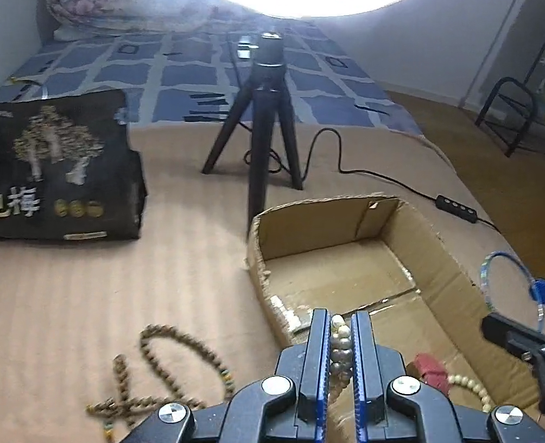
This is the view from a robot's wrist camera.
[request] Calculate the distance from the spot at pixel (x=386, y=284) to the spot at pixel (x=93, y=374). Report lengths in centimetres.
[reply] Around 28.5 centimetres
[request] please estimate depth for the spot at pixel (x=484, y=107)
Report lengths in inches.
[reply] Around 63.6 inches
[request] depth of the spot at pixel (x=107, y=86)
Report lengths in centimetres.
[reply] Around 57.0 centimetres
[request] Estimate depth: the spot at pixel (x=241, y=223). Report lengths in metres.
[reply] Around 0.362 metres
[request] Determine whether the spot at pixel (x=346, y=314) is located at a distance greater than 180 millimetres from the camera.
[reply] Yep
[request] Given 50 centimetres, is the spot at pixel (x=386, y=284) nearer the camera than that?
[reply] Yep
